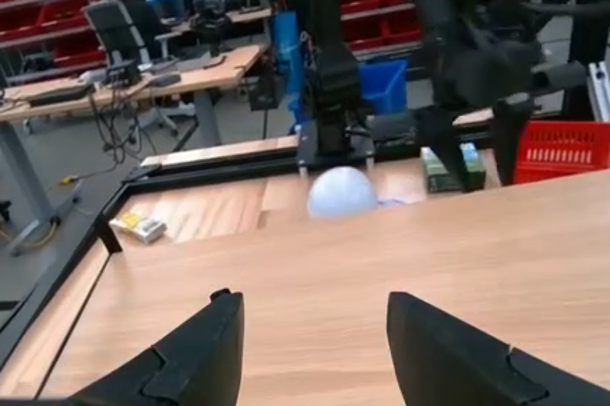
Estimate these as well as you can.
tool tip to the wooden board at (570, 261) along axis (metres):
0.125
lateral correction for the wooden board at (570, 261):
right
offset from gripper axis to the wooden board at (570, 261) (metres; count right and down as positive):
(0.146, 0.039)
